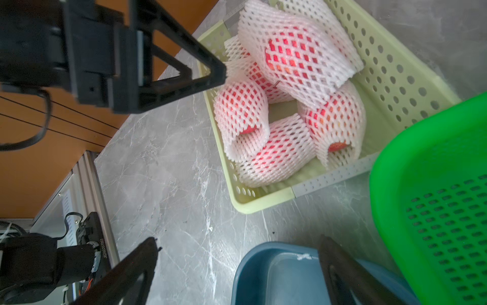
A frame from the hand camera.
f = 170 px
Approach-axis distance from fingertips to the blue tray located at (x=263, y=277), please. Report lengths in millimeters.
66 millimeters

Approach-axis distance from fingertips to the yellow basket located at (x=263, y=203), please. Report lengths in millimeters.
69 millimeters

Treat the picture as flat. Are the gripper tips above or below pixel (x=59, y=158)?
below

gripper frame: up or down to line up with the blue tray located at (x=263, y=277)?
down

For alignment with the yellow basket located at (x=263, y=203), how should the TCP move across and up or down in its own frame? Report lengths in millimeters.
right by 24 millimeters, down by 35 millimeters

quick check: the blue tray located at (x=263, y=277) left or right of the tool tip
right

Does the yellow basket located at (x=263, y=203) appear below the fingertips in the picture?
no

